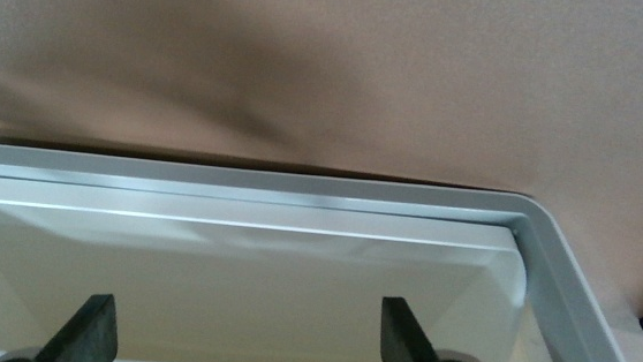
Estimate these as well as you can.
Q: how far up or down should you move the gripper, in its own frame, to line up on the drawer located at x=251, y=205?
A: Up 0.04 m.
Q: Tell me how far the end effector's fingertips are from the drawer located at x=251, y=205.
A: 0.05 m.
